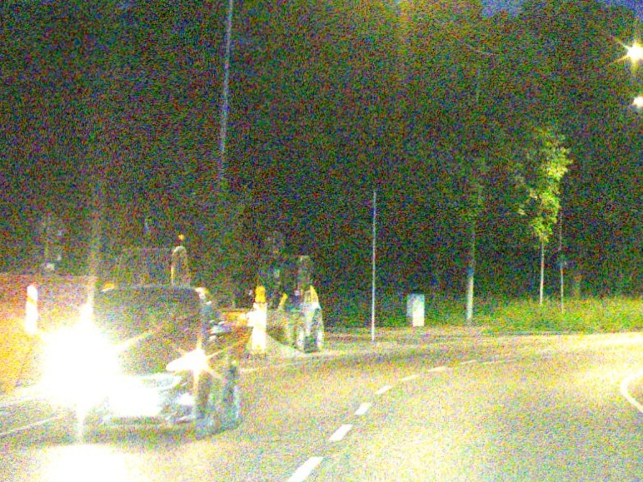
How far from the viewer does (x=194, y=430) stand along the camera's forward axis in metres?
27.3

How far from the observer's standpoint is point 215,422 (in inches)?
1138

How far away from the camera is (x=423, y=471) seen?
22.0m

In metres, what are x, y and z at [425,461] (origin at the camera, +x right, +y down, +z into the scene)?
(0.84, 1.77, 23.02)

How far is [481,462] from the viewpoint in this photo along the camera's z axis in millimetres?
23012

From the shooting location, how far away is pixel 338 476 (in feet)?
69.9

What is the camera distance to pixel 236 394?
96.3 feet

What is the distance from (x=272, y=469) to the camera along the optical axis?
22.1m

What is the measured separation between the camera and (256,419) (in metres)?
29.3

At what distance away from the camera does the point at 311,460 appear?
22966mm
